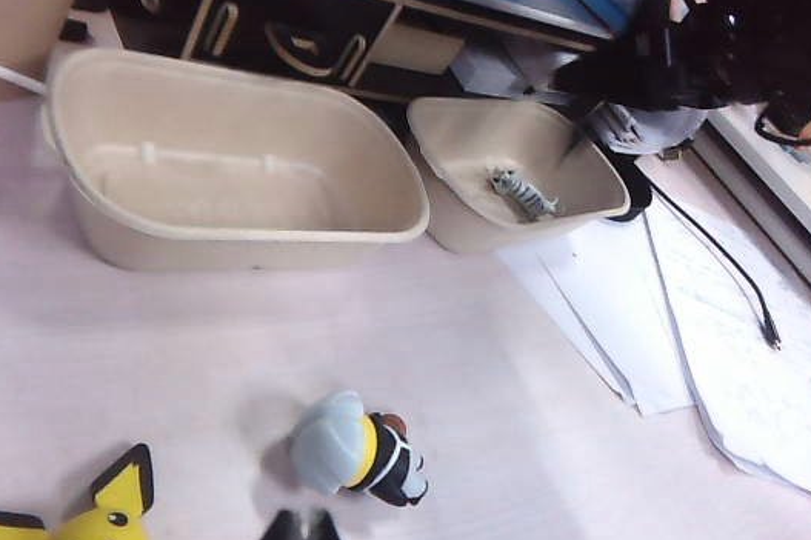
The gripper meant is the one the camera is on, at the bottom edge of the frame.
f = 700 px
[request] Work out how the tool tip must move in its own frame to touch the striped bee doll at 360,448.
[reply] right by 0.002 metres / down by 0.118 metres / forward by 0.136 metres
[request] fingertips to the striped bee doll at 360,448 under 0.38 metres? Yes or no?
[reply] yes
